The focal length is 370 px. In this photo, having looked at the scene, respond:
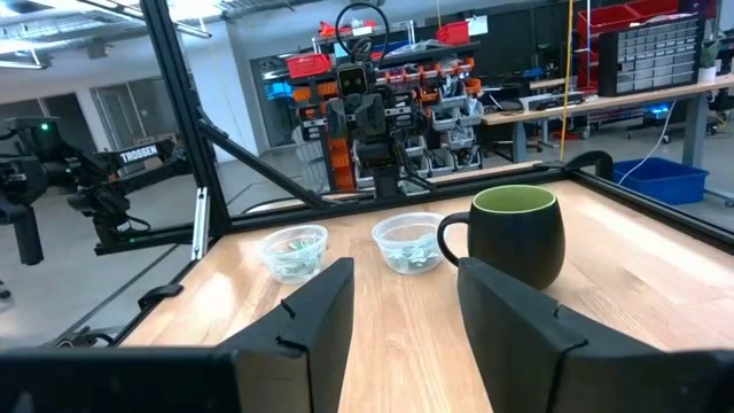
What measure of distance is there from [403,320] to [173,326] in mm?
293

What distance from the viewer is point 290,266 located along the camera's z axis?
50.7 centimetres

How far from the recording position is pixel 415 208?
28.69 inches

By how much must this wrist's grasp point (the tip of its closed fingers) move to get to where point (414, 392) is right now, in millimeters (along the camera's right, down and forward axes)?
(27, 133, 195)

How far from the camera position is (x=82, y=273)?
3.097 m

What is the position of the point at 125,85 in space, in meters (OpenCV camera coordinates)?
(-3.227, -1.633, 4.873)

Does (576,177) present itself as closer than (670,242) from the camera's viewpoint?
No

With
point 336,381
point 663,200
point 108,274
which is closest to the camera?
point 336,381

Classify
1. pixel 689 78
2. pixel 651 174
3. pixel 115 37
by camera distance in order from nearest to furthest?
pixel 689 78, pixel 651 174, pixel 115 37

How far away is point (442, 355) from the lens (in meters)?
0.340

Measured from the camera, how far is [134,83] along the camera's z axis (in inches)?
191.84

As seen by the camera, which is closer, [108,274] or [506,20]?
[108,274]

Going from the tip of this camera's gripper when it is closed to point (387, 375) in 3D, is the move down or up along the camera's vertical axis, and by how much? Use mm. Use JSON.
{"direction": "down", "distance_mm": 130}

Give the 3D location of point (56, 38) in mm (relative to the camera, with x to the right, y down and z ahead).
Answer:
(-3855, -2101, 4539)

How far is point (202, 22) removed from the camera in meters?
4.824

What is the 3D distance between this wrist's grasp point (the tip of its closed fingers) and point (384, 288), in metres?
0.368

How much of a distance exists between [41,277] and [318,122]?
12.515 ft

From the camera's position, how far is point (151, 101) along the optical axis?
4.946 meters

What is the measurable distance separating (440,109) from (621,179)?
139.5 cm

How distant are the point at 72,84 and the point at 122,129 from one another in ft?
2.564

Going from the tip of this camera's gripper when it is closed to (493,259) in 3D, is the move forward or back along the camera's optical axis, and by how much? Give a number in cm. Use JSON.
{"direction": "forward", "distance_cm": 27.2}

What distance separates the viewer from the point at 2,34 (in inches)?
168.71

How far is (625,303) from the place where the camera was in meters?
0.362

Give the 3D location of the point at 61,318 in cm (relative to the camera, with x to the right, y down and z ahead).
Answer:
(-200.3, 71.3, 239.0)

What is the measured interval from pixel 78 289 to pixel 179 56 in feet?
9.696

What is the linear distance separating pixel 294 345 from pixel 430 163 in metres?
2.303

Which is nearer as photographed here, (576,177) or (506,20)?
(576,177)
